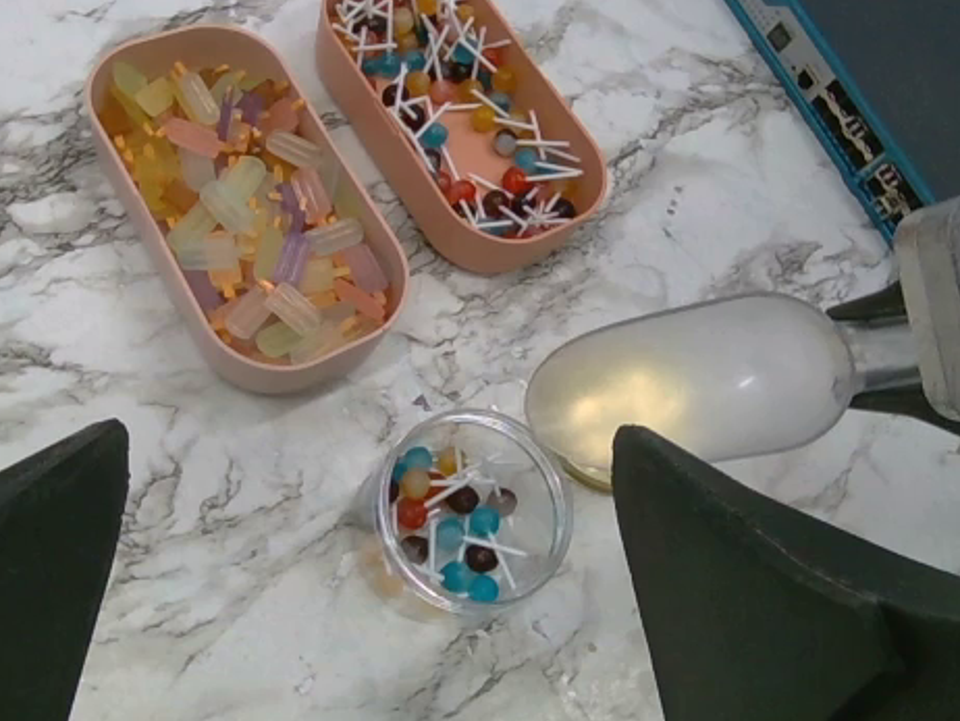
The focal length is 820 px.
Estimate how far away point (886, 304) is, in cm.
26.0
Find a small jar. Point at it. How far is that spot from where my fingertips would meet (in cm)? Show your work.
Where the fingertips would meet: pixel (368, 444), depth ~ 14.9 cm
Small jar: pixel (466, 501), depth ~ 37.6 cm
Forward = object depth - fingertip depth = 37.6 - 14.9 = 22.7 cm
Right of the fingertips ~ 3.5 cm
Down from the fingertips ~ 5.5 cm
Straight-line distance = sqrt(forward**2 + right**2 + down**2) = sqrt(22.7**2 + 3.5**2 + 5.5**2) = 23.6 cm
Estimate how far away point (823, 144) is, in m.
0.55
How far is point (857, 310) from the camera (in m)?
0.27
